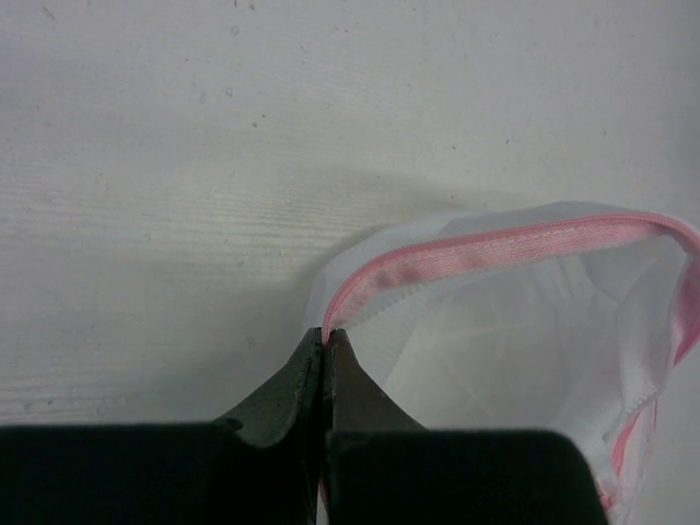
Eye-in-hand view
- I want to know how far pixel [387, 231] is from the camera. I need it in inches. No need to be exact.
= 9
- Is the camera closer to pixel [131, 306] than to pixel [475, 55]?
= Yep
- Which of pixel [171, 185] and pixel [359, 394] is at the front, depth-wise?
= pixel [359, 394]
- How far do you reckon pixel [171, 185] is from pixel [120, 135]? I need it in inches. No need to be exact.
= 1
